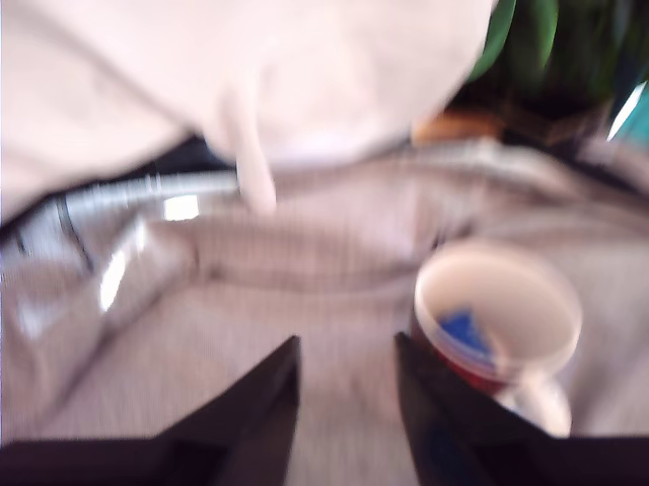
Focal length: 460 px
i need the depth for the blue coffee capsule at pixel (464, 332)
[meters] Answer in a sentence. From where the picture was taken, the blue coffee capsule at pixel (464, 332) is about 0.270 m away.
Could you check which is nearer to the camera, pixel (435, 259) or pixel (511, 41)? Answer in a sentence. Comparing pixel (435, 259) with pixel (511, 41), the nearer to the camera is pixel (435, 259).
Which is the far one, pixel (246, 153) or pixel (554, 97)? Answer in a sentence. Depth comparison of pixel (246, 153) and pixel (554, 97): the farther is pixel (554, 97).
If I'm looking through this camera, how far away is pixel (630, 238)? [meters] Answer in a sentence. The distance between the lens and pixel (630, 238) is 0.359 m.
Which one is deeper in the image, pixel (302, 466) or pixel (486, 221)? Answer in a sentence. Out of pixel (486, 221) and pixel (302, 466), the one further from the camera is pixel (486, 221).
